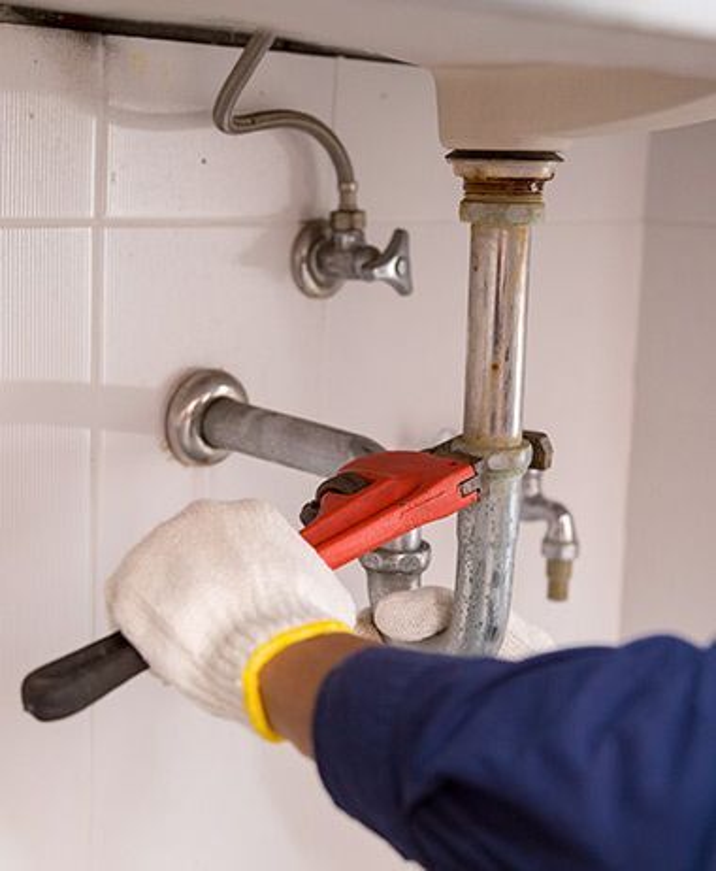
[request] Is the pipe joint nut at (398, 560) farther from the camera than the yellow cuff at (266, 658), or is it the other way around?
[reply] The farther one is the pipe joint nut.
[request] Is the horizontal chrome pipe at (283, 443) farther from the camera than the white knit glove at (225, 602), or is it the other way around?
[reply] The farther one is the horizontal chrome pipe.
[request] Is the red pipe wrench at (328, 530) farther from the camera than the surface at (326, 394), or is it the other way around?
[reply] The farther one is the surface at (326, 394).
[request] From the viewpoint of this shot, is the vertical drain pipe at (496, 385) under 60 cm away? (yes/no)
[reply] no
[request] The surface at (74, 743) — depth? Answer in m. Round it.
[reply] About 1.28 m from the camera.
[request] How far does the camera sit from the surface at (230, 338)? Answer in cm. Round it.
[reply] 132 cm.
